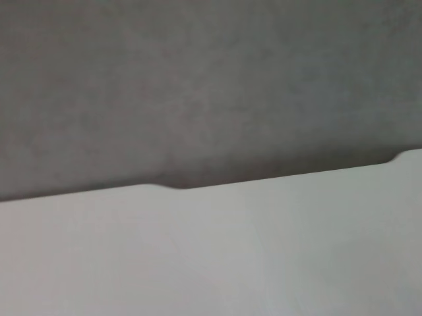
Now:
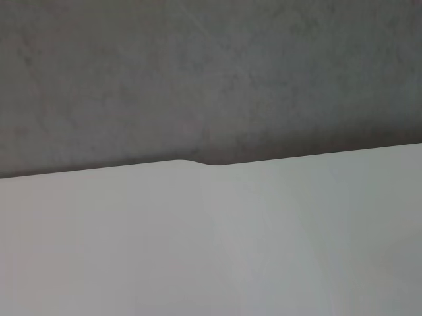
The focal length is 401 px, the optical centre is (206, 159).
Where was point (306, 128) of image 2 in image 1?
[269, 152]
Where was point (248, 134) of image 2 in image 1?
[212, 158]
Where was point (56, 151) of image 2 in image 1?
[20, 179]
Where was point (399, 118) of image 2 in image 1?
[356, 141]
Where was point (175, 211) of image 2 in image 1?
[139, 238]
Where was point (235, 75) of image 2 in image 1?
[198, 103]
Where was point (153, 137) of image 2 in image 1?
[119, 162]
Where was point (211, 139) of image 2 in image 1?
[177, 163]
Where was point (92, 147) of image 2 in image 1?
[57, 174]
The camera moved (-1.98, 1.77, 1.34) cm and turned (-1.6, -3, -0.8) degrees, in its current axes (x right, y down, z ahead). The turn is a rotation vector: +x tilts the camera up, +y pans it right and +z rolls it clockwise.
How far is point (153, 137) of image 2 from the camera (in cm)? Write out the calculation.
Same point in image 1: (119, 162)
Lens distortion: small
Corrected for the turn = (119, 162) rotated by (1.6, 3, 0.8) degrees = (141, 150)
Shift in y = 150 - 137 = 13 px
Pixels from centre = 150 - 159 = -9 px
Depth = (focal length · move down - pixels from centre · move ahead) / shift = (401 · 1.77 - (-9) · 1.34) / 13 = (709.77 - (-12.06)) / 13 = 721.83 / 13 = 55.5 cm
